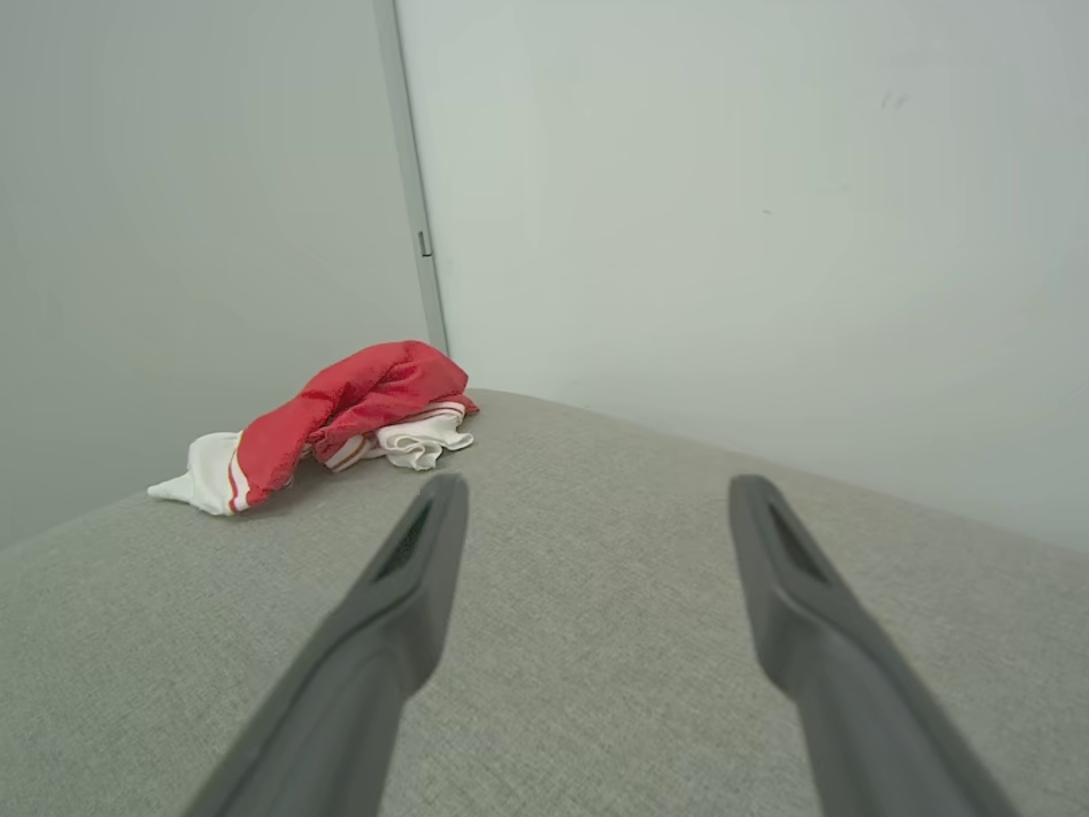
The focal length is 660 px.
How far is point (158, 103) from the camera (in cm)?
68.8
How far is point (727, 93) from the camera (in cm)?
61.1
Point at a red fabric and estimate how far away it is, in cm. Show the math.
Location: (397, 377)
Edges: (235, 458), (456, 365)
Apparent size = sqrt((456 - 235)^2 + (458 - 365)^2) = 240 px
Physical size: about 19.2 cm
Depth = focal length * physical size / apparent size = 660 * 19.2 / 240 = 52.8 cm
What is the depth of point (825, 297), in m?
0.61
